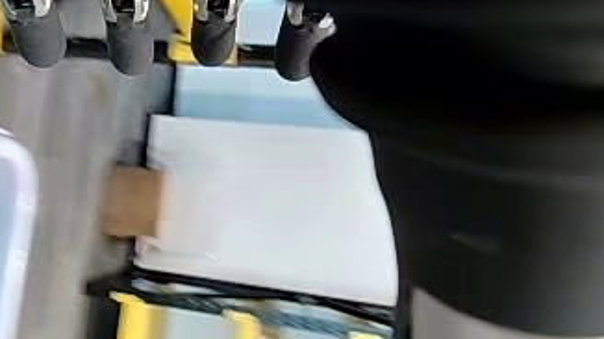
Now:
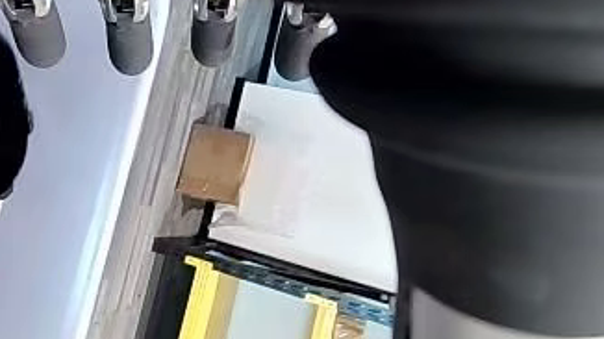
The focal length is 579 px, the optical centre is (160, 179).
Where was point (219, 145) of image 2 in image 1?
[134, 183]
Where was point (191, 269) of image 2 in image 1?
[117, 306]
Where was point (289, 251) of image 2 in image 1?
[214, 269]
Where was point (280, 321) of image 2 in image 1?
out of view
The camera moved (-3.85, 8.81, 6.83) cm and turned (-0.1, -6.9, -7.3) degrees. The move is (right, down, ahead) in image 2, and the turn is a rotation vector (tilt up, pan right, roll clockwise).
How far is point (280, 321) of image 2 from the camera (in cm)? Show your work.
Match in image 1: out of view, so can't triangulate
Depth: about 136.9 cm
